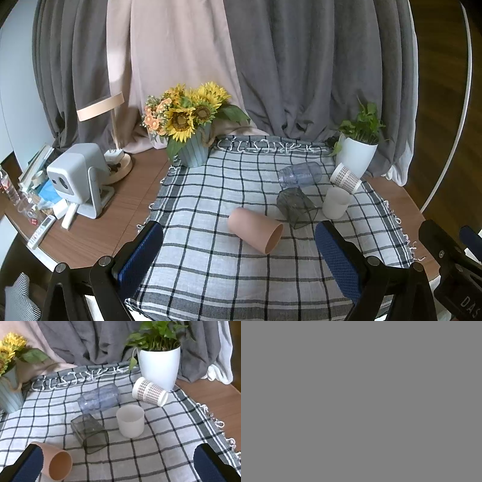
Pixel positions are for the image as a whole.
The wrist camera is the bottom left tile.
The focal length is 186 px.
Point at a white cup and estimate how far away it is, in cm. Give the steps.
Location: (129, 420)
Endpoints: (128, 404), (135, 437)
Size in the image = sqrt((135 - 128)^2 + (437 - 404)^2) = 34 px
Actual size ≈ 8.6 cm
Depth = focal length * actual size / size in the image = 186 * 8.6 / 34 = 47.0 cm
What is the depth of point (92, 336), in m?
0.668
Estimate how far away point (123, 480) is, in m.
0.363
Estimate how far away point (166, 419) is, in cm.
50.1
